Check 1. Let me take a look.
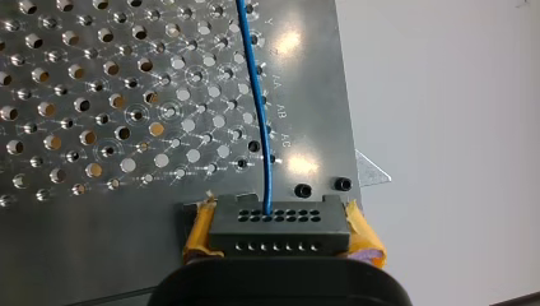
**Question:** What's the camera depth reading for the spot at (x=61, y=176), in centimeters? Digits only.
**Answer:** 23.1

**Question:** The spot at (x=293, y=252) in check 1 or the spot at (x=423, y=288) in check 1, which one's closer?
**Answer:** spot at (x=293, y=252) in check 1

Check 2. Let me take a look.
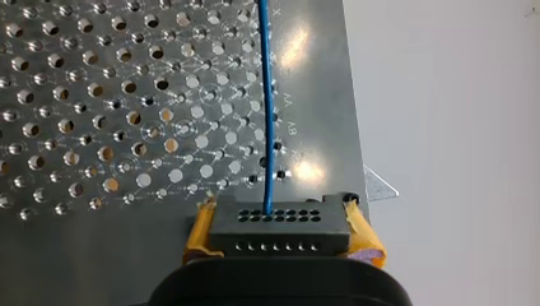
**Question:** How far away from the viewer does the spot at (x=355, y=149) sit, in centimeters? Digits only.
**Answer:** 27.7

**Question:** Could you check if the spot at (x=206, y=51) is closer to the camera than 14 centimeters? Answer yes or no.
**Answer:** No

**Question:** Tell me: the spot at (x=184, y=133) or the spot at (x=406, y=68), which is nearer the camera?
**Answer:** spot at (x=184, y=133)

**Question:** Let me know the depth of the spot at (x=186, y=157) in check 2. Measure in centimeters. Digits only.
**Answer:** 25.2

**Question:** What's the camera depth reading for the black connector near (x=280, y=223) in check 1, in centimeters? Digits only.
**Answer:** 11.3

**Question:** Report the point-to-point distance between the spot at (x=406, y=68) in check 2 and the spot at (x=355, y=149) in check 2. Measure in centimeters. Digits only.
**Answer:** 8.4

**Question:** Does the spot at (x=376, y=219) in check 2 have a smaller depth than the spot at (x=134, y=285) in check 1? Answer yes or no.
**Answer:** No

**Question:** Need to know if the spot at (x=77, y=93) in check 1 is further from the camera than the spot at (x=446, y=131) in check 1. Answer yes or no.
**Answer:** No

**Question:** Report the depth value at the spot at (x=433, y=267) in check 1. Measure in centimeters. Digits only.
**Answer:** 31.7

